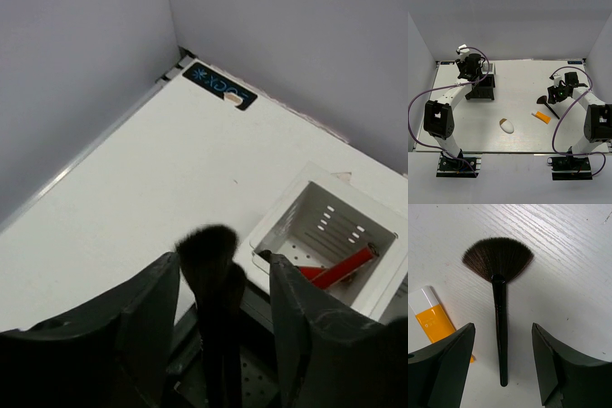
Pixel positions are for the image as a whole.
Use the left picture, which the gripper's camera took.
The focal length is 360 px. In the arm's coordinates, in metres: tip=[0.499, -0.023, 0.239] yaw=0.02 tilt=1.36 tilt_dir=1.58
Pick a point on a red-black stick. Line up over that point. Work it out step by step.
Red-black stick: at (343, 268)
Where the gripper would land: (222, 289)
Gap right in the image ≈ 0.096 m
Gap up in the image ≈ 0.043 m
Image right, in the arm's axes = (cos(yaw), sin(yaw)) = (cos(0.02), sin(0.02)) = (1.000, 0.020)
Image up, in the arm's axes = (-sin(yaw), cos(yaw)) = (-0.020, 1.000)
Move = gap right · image right + gap up · image up = 0.096 · (1.000, 0.020) + 0.043 · (-0.020, 1.000) = (0.095, 0.045) m
New position = tip + move = (0.499, -0.023) + (0.095, 0.045) = (0.594, 0.022) m
Distance to move = √(0.095² + 0.045²) = 0.105 m
Lined up before moving (within 0.02 m)? 0.105 ≥ 0.02, so no
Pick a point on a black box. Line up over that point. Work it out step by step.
Black box: at (256, 381)
Where the gripper would land: (222, 289)
Gap right in the image ≈ 0.031 m
Gap up in the image ≈ -0.037 m
Image right, in the arm's axes = (cos(yaw), sin(yaw)) = (cos(0.02), sin(0.02)) = (1.000, 0.020)
Image up, in the arm's axes = (-sin(yaw), cos(yaw)) = (-0.020, 1.000)
Move = gap right · image right + gap up · image up = 0.031 · (1.000, 0.020) + (-0.037) · (-0.020, 1.000) = (0.032, -0.036) m
New position = tip + move = (0.499, -0.023) + (0.032, -0.036) = (0.531, -0.059) m
Distance to move = √(0.032² + (-0.036)²) = 0.048 m
Lined up before moving (within 0.02 m)? 0.048 ≥ 0.02, so no
